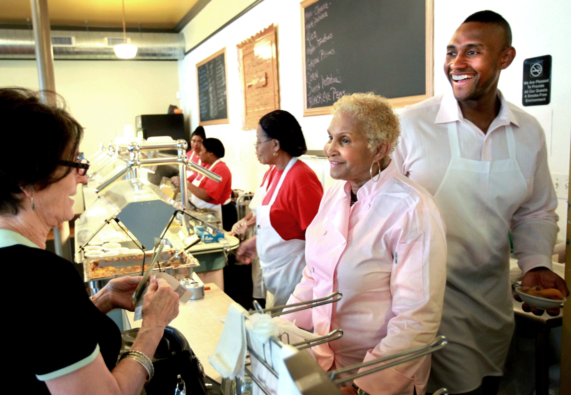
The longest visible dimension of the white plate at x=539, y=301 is 0.14 m.
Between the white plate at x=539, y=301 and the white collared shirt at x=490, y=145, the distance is 0.48 m.
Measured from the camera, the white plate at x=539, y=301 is 1.81 m away.
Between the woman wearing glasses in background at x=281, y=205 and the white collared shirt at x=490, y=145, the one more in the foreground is the white collared shirt.
